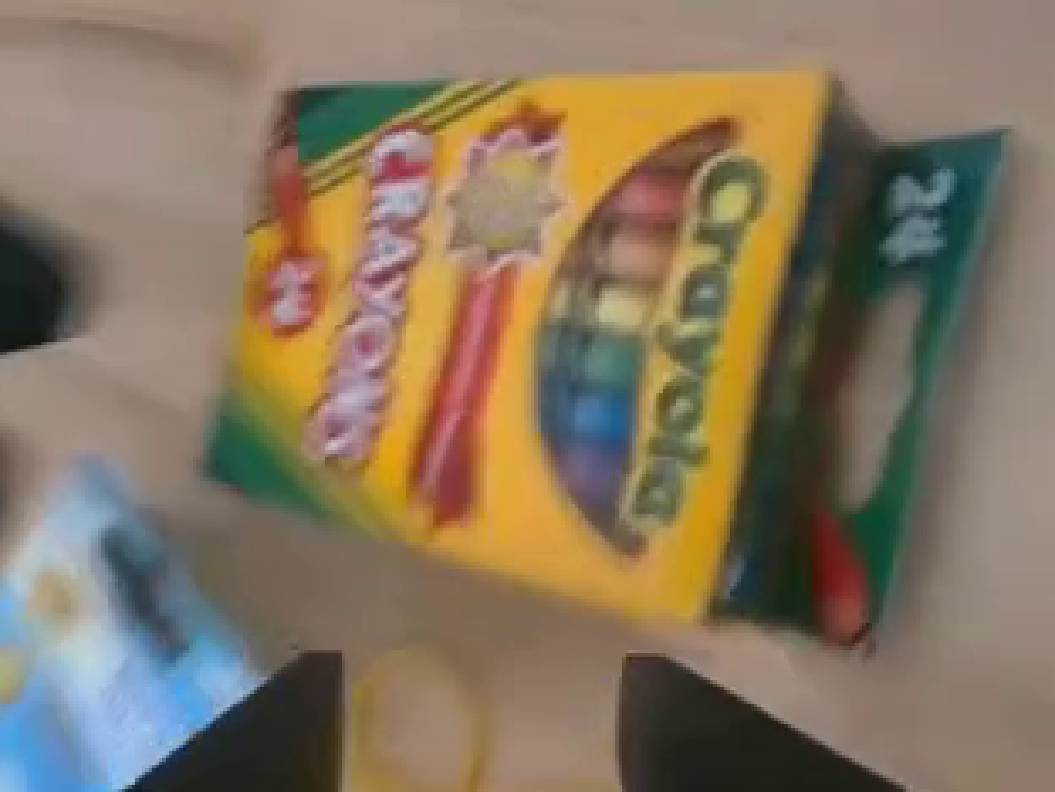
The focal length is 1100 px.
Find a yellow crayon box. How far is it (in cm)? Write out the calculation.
Pixel: (546, 242)
Edges: (444, 556), (594, 75)
Size in pixels = sqrt((594 - 444)^2 + (556 - 75)^2) = 504 px
Real size ≈ 7.3 cm
Distance = focal length * real size / size in pixels = 1100 * 7.3 / 504 = 15.9 cm
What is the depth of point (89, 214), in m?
0.269
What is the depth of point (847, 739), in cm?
15.4
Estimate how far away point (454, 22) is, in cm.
20.4
